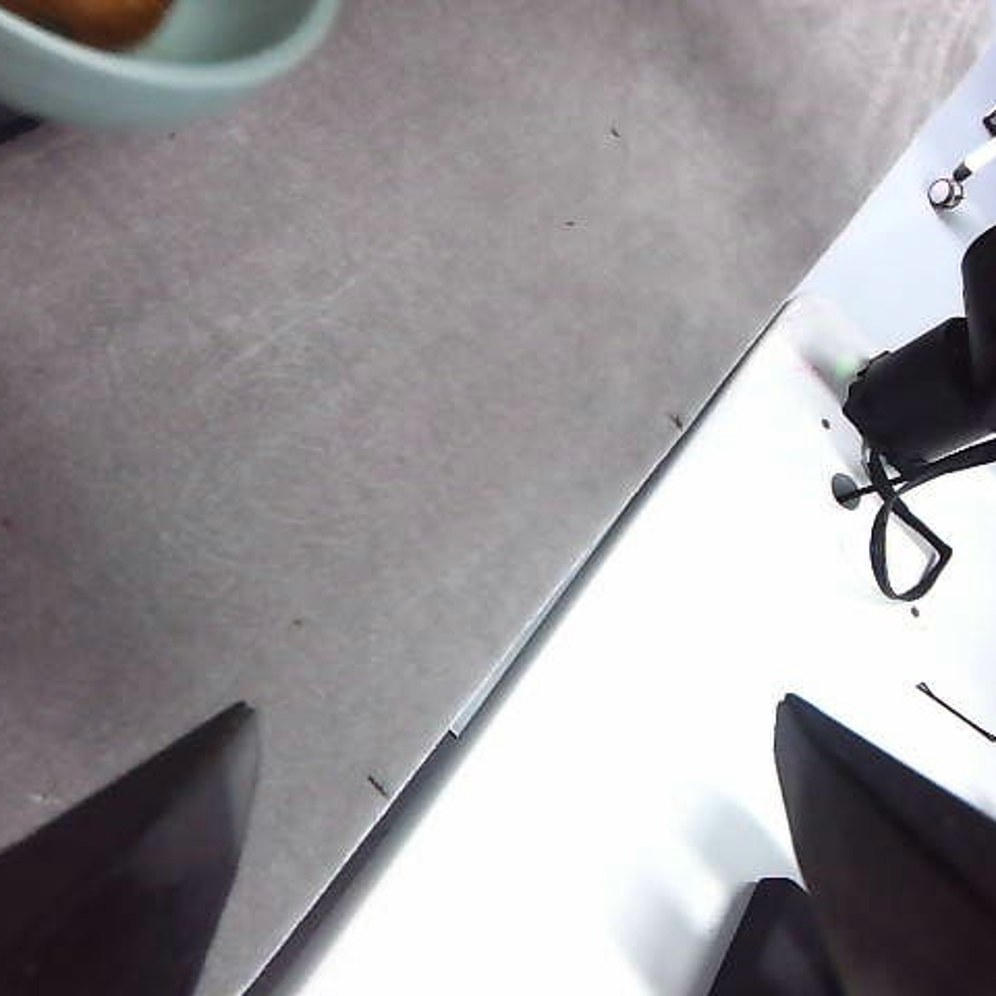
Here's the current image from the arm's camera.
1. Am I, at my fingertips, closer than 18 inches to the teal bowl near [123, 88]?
Yes.
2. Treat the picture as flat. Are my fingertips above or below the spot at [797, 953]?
Above.
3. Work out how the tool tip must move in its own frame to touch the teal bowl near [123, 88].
3.8 inches to the left / 3.3 inches up / 5.6 inches forward.
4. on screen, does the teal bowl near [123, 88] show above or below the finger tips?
Above.
